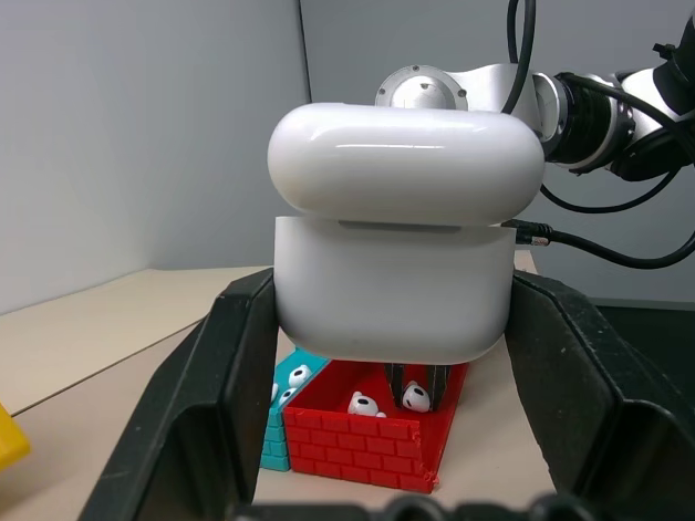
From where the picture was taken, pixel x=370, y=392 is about 28.2cm away.
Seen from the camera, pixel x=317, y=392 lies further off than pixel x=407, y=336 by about 16.3cm.
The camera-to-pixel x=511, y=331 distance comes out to 9.0cm.
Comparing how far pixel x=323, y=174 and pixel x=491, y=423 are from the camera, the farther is pixel x=491, y=423.
